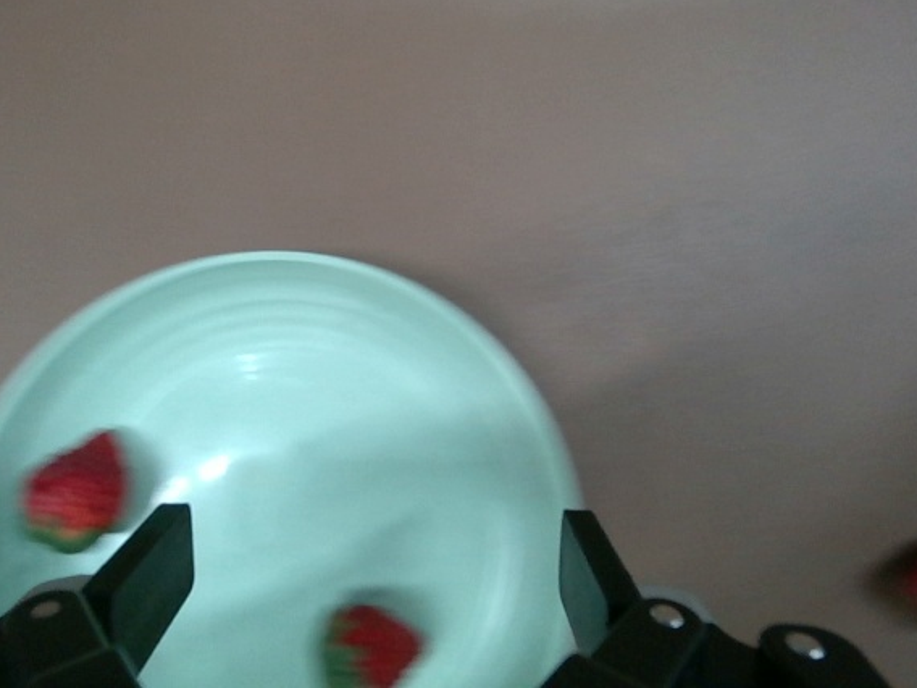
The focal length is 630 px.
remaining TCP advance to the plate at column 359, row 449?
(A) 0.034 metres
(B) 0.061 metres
B
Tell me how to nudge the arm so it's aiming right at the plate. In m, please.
left: 0.010 metres and up: 0.006 metres
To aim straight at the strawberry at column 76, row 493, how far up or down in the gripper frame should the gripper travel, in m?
up: 0.002 metres
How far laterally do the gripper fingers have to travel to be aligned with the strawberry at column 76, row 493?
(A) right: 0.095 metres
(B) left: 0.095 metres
B
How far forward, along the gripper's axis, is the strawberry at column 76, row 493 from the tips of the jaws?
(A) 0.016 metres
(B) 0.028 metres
B
